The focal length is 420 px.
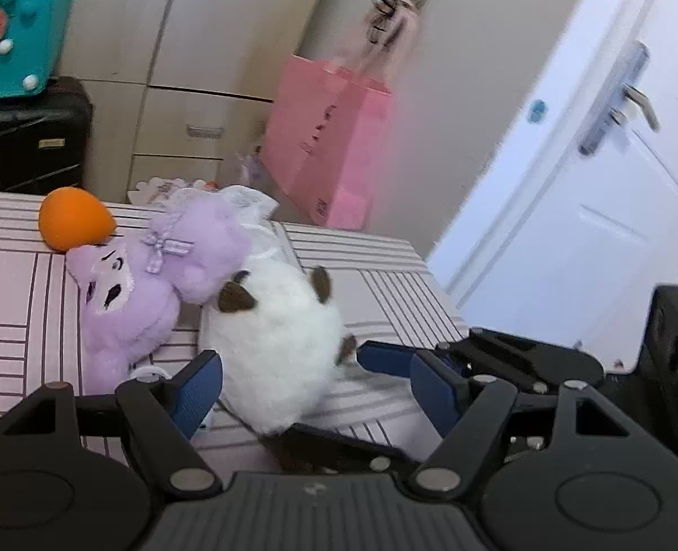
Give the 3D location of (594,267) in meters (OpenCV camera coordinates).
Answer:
(0.636, -0.015, 0.904)

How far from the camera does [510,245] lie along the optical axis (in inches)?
27.10

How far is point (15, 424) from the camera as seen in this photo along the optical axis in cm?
6.3

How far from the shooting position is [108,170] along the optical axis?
3.020 feet

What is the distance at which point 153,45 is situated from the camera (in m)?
0.757

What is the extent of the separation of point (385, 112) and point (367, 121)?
0.116 feet

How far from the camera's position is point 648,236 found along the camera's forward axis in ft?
3.090

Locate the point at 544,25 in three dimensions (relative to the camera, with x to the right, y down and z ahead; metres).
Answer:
(0.285, -0.332, 0.444)

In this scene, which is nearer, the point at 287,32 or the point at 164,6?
the point at 164,6

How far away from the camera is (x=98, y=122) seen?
2.678ft

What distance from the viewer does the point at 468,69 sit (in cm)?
56.0

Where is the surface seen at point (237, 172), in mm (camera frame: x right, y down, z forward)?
(-258, -265, 1036)

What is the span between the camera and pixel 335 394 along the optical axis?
0.824ft

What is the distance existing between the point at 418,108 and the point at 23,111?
684 millimetres

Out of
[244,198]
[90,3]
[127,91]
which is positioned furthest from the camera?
[127,91]

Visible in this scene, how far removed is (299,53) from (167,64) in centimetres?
34.3

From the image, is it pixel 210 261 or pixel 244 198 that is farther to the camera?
pixel 244 198

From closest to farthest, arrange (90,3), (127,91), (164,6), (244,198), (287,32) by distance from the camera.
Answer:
(244,198) → (90,3) → (164,6) → (127,91) → (287,32)

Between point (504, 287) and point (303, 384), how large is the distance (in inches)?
27.01

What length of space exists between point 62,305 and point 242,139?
960mm

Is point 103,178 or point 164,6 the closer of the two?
point 164,6

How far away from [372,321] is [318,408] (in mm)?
99

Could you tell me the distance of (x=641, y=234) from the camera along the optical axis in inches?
35.69
